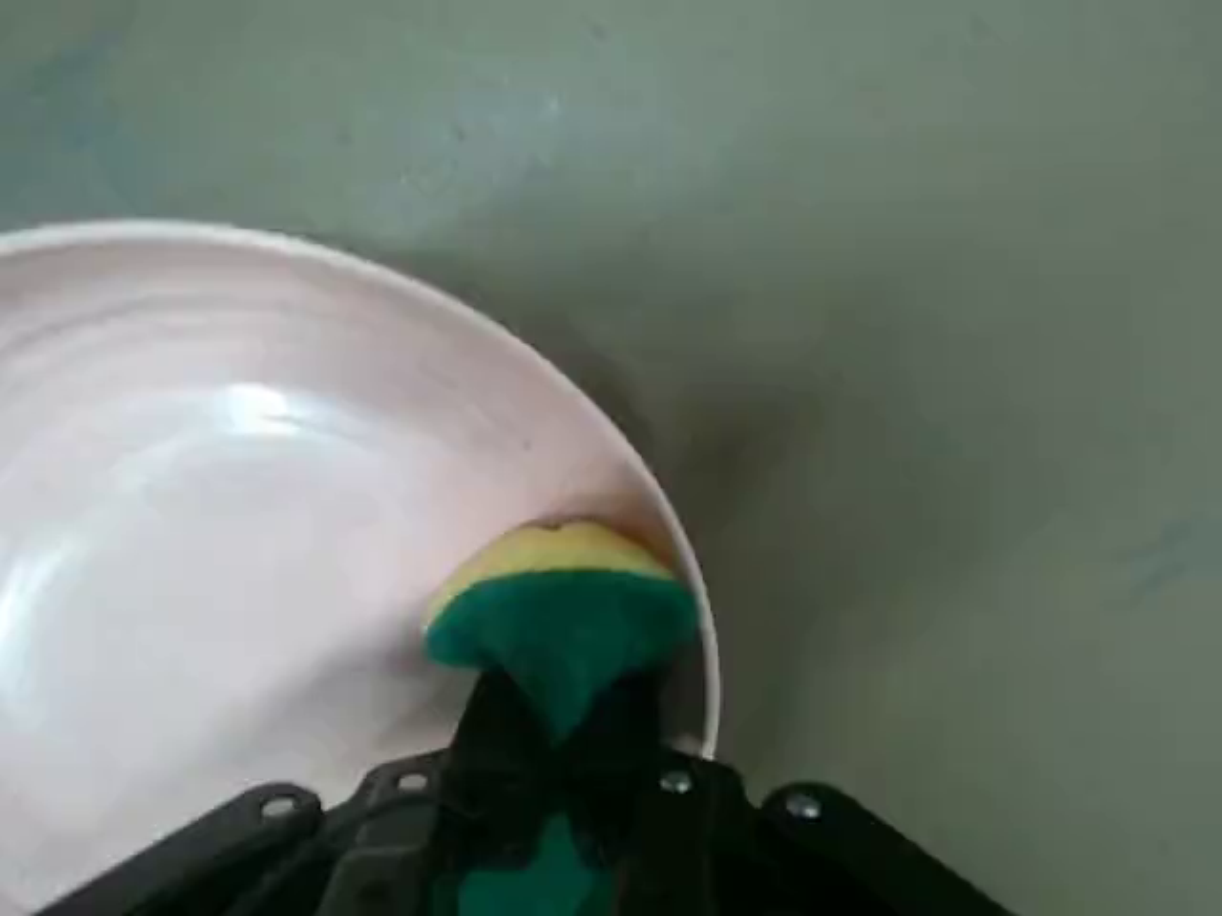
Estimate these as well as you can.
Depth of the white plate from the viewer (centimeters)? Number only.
15.5
